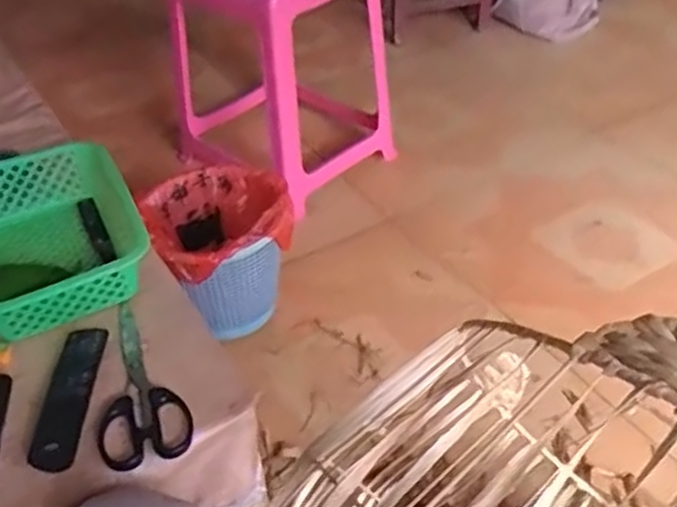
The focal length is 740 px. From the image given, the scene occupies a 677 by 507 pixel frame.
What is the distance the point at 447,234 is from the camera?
144.0 cm

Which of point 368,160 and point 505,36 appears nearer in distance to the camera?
point 368,160

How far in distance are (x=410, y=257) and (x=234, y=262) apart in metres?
0.400

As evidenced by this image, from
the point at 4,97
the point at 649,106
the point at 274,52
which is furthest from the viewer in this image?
the point at 649,106

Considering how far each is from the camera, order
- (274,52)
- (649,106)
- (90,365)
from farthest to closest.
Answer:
(649,106) > (274,52) > (90,365)

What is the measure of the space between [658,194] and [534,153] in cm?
25.2

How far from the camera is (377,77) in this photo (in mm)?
1532

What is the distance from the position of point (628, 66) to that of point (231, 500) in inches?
64.98

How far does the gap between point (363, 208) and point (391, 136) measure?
0.205 metres

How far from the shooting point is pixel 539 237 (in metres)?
1.424

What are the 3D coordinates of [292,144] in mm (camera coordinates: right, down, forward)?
(-88, -207, 1409)

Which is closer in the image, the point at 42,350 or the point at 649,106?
the point at 42,350

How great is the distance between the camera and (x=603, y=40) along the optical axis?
2006 mm

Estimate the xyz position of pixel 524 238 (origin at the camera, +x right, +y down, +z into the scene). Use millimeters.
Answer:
(354, -28, 1426)

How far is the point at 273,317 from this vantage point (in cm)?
127.4

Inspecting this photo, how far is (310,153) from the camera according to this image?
1.655m

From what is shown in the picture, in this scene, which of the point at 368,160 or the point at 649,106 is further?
the point at 649,106

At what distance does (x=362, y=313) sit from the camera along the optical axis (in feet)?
4.172

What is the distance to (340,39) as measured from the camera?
6.995 ft

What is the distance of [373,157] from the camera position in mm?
1583

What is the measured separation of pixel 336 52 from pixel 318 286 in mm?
1044

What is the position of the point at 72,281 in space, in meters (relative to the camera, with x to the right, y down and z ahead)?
(-0.237, 0.025, 0.652)

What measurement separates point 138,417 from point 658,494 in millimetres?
763
